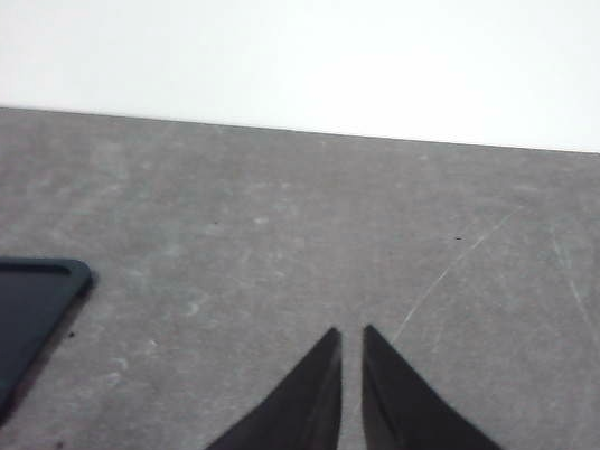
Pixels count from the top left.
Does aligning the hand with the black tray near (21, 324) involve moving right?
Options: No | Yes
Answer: No
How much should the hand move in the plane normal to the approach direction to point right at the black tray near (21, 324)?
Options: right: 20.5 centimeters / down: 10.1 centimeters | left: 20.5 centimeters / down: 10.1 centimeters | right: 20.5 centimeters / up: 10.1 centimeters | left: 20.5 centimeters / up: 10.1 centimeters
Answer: left: 20.5 centimeters / down: 10.1 centimeters
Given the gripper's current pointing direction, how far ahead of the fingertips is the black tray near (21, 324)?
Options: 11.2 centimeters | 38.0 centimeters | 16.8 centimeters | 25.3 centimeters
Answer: 16.8 centimeters
